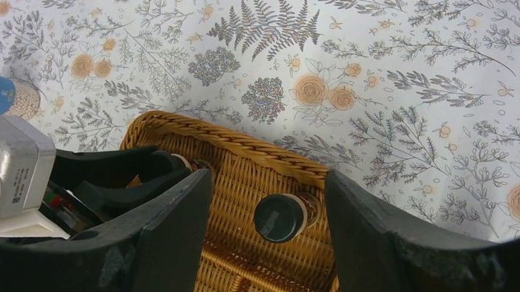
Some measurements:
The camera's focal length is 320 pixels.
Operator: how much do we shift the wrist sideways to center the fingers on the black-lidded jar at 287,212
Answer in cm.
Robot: 1.7 cm to the right.
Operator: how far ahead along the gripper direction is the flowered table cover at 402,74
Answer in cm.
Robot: About 21.8 cm.
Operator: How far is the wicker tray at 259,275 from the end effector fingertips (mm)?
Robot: About 219 mm.
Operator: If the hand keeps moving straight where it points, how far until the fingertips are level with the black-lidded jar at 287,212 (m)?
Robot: About 0.041 m.
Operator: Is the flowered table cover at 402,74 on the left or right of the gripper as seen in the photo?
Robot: Right.
